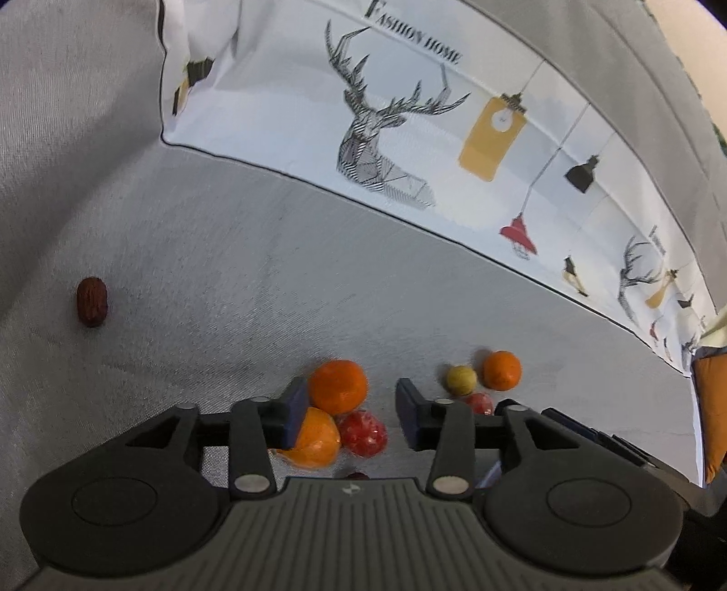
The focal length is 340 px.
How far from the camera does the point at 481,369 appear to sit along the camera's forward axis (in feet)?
0.998

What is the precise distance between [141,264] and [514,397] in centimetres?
35.1

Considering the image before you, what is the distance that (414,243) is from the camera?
0.337m

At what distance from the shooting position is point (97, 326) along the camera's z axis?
172 millimetres

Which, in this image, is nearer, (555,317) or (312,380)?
(312,380)

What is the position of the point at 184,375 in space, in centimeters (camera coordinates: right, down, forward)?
(-10.5, 4.5, 18.8)

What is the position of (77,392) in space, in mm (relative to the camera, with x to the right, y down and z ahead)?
(-168, 54, 149)

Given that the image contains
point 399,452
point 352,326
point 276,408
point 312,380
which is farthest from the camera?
point 352,326

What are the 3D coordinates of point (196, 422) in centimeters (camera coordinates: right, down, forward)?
(-4.3, 3.3, 8.2)

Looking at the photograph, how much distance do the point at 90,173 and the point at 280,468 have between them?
23.1 cm

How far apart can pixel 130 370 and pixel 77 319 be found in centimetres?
5.3

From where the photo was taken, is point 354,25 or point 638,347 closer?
point 354,25

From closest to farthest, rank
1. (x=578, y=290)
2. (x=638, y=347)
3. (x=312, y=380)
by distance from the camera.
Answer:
1. (x=312, y=380)
2. (x=578, y=290)
3. (x=638, y=347)

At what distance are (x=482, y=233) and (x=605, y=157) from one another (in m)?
0.266

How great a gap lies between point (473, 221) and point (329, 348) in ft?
0.898

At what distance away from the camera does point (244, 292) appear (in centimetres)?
23.2

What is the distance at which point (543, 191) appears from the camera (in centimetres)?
43.3

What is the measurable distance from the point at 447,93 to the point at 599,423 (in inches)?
18.93

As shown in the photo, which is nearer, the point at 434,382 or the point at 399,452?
the point at 399,452

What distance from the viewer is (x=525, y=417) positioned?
86 mm

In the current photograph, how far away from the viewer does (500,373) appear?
0.944ft

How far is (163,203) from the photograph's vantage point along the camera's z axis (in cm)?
23.1

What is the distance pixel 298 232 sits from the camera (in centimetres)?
27.8
